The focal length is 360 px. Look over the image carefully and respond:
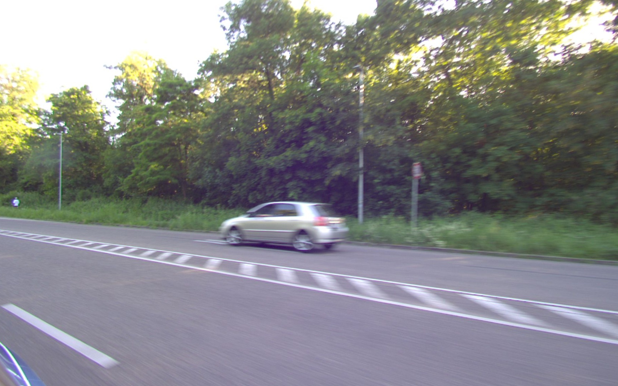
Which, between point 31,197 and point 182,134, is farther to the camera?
point 31,197

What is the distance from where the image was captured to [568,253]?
10438 millimetres

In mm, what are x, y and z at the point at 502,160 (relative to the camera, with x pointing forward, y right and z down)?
(16730, 8982, -1460)

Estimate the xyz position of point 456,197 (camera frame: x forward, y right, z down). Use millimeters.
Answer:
(19034, 7807, 237)

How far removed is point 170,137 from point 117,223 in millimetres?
9105

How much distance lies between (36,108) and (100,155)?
13574mm

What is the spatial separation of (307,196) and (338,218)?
1206 cm

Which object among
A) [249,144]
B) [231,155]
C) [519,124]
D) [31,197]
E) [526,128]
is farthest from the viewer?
[31,197]

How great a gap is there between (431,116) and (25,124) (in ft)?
207

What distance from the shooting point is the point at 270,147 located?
72.6 ft

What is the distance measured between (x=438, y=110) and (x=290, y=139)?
1019 centimetres

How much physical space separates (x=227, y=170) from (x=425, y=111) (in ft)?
46.2

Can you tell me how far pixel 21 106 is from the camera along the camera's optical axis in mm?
54628

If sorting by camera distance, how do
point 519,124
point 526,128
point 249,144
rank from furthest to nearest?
point 249,144 > point 526,128 > point 519,124

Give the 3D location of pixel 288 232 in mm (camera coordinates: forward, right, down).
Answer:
(10260, -608, 1118)

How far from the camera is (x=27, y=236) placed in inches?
522

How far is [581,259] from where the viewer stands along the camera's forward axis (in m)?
9.97

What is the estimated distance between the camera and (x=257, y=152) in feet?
76.3

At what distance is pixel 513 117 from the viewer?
17270 millimetres

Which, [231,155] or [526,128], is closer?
[526,128]

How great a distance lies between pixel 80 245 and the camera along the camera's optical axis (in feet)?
34.4

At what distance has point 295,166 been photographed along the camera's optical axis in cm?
2194

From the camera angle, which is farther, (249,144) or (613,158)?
(249,144)
